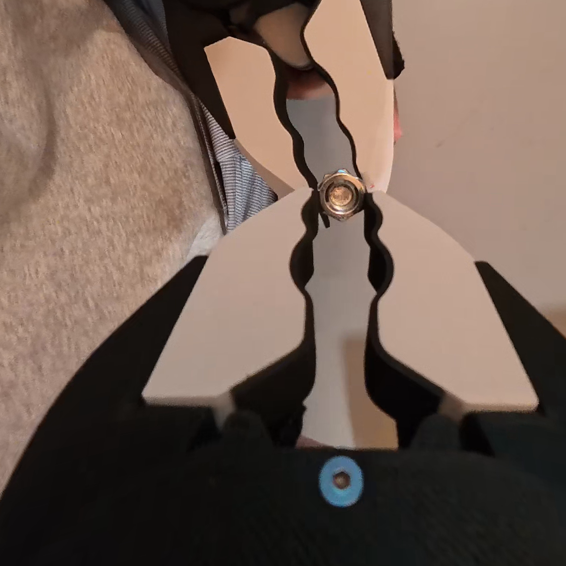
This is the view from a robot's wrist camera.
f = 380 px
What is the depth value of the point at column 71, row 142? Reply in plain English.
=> The distance between the lens and the point at column 71, row 142 is 28.6 cm.
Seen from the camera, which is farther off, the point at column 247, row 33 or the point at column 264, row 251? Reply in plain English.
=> Of the point at column 247, row 33 and the point at column 264, row 251, the more distant from the viewpoint is the point at column 247, row 33.
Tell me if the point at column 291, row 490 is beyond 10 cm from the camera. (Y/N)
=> N.
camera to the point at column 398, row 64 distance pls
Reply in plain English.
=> The distance between the lens and the point at column 398, row 64 is 16.7 cm.
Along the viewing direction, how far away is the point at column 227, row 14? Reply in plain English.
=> From the viewpoint of this photo, the point at column 227, row 14 is 15.6 cm away.
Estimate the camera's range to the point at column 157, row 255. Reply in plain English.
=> The point at column 157, row 255 sits 28.6 cm from the camera.
